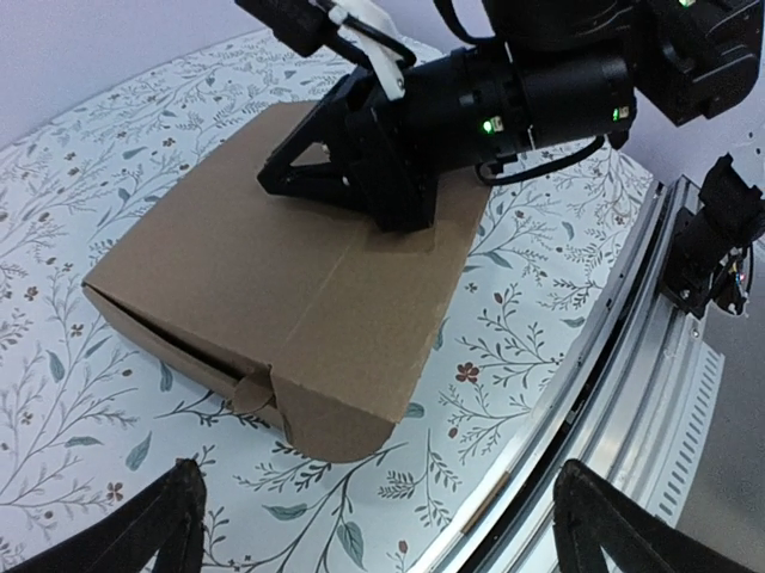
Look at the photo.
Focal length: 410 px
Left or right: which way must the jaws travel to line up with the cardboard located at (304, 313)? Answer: left
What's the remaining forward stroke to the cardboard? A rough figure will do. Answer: 0.10 m
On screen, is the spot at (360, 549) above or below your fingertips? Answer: below
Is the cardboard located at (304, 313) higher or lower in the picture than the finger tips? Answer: higher
